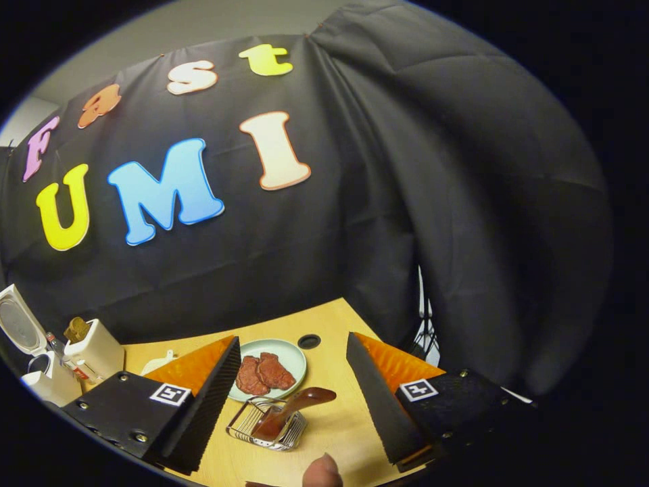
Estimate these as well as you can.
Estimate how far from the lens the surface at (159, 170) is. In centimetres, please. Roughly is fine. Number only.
48
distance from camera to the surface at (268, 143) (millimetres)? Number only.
601
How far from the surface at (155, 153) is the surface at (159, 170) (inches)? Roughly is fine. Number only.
3
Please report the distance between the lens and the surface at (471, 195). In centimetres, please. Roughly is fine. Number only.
47
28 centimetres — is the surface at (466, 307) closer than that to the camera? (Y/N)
N
